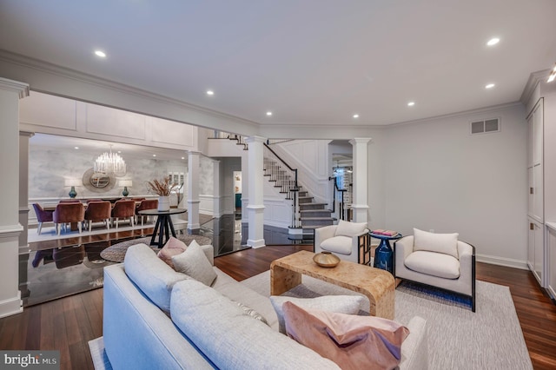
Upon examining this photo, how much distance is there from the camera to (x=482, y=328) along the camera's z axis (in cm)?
215

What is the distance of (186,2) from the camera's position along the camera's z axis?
1709 mm

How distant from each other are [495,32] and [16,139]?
4890 mm

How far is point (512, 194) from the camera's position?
381 centimetres

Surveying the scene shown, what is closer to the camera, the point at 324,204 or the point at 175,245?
the point at 175,245

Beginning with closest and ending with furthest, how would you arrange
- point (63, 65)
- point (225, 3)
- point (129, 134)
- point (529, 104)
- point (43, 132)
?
point (225, 3) → point (63, 65) → point (529, 104) → point (43, 132) → point (129, 134)

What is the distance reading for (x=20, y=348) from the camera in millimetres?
1869

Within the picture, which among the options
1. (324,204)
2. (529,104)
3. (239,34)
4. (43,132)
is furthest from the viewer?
(324,204)

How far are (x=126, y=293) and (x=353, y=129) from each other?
4.98 meters

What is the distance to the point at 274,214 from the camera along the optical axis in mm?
7297

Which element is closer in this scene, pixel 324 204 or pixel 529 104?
pixel 529 104

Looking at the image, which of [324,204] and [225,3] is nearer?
[225,3]

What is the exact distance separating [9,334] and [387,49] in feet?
14.8

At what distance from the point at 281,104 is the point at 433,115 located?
120 inches

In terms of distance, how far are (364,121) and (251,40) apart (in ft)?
11.0

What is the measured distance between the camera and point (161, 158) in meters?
10.6

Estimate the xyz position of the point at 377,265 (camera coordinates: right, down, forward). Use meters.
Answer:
(1.44, 1.17, 3.25)

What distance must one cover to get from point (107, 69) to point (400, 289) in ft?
15.0

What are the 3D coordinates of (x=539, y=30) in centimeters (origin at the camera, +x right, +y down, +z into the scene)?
(236, -139, 203)

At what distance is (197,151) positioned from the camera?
707 cm

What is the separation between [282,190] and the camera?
7.22m

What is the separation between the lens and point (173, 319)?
111 centimetres

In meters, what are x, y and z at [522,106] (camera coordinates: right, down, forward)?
(4.05, -1.30, 3.71)
